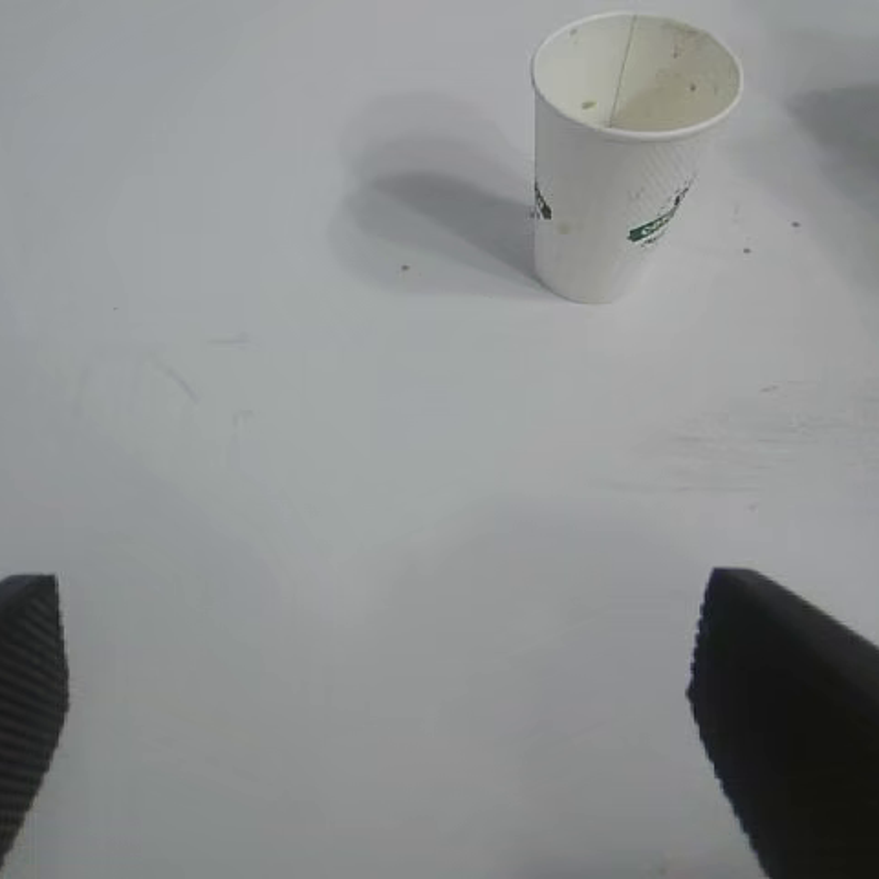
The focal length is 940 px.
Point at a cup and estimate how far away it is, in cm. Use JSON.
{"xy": [636, 90], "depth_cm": 47.3}
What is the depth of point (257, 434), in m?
0.448
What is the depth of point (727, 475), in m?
0.436
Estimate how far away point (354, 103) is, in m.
0.588
